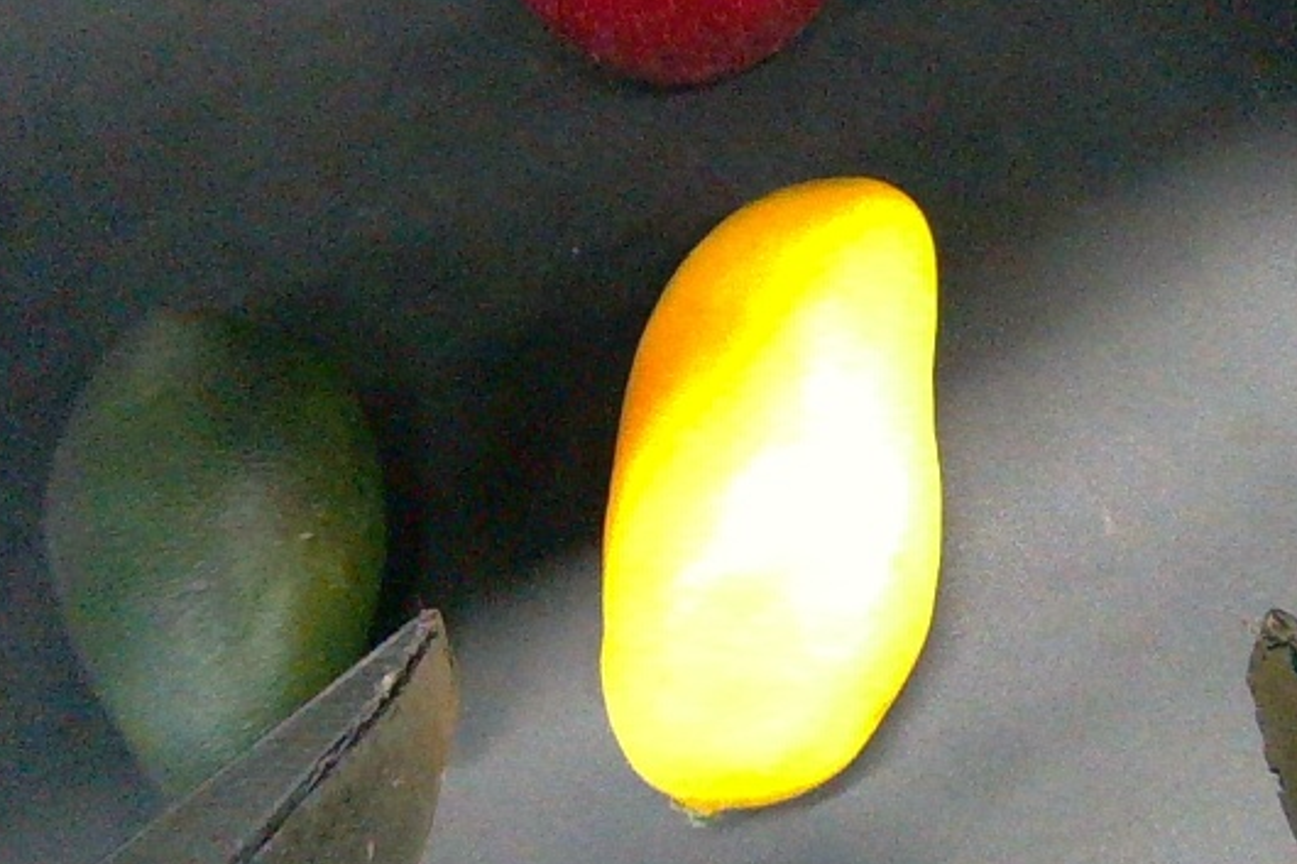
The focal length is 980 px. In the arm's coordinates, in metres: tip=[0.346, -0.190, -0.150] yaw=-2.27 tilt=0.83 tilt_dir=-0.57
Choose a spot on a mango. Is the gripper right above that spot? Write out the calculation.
Mango: pixel (774, 502)
Where the gripper would land: (849, 666)
Offset right in the picture ≈ -0.012 m
Offset up in the picture ≈ 0.025 m
Picture right, in the arm's axes = (cos(yaw), sin(yaw)) = (cos(-2.27), sin(-2.27)) = (-0.644, -0.765)
Picture up, in the arm's axes = (-sin(yaw), cos(yaw)) = (0.765, -0.644)
Move = offset right × picture right + offset up × picture up = -0.012 × (-0.644, -0.765) + 0.025 × (0.765, -0.644) = (0.027, -0.007) m
Target = tip + move = (0.346, -0.190) + (0.027, -0.007) = (0.373, -0.197) m
Length of the move = √(0.027² + (-0.007)²) = 0.028 m
Lined up (within 0.02 m)? 0.028 ≥ 0.02, so no
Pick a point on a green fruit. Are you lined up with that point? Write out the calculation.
Green fruit: pixel (214, 542)
Where the gripper would land: (849, 666)
Offset right in the picture ≈ -0.108 m
Offset up in the picture ≈ 0.019 m
Picture right, in the arm's axes = (cos(yaw), sin(yaw)) = (cos(-2.27), sin(-2.27)) = (-0.644, -0.765)
Picture up, in the arm's axes = (-sin(yaw), cos(yaw)) = (0.765, -0.644)
Move = offset right × picture right + offset up × picture up = -0.108 × (-0.644, -0.765) + 0.019 × (0.765, -0.644) = (0.084, 0.070) m
Target = tip + move = (0.346, -0.190) + (0.084, 0.070) = (0.430, -0.120) m
Length of the move = √(0.084² + 0.070²) = 0.109 m
Lined up (within 0.02 m)? 0.109 ≥ 0.02, so no
